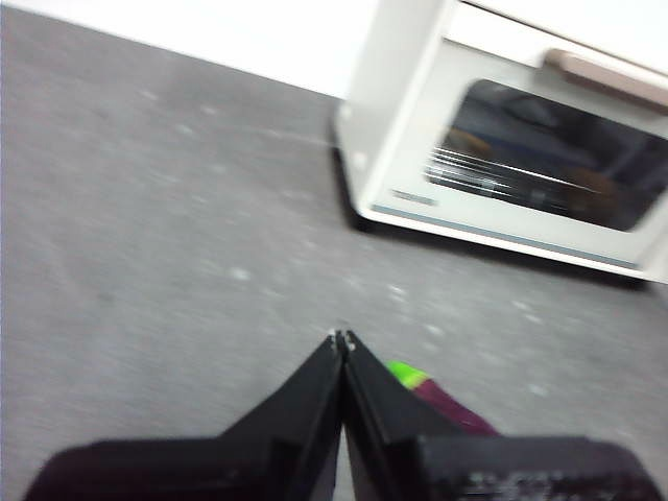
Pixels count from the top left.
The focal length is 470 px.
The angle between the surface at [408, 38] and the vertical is 1 deg.
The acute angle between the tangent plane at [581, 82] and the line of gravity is 63 deg.
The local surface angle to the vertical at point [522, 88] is 4 deg.
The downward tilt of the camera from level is 33 deg.
